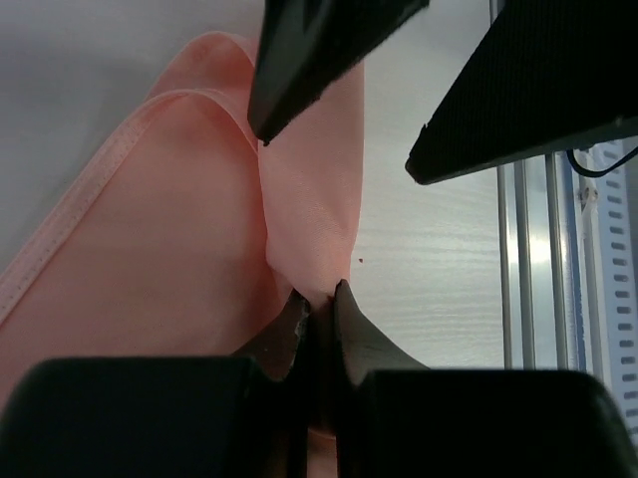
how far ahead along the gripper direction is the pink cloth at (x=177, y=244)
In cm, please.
0.8 centimeters
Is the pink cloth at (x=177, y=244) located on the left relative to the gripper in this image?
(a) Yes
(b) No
a
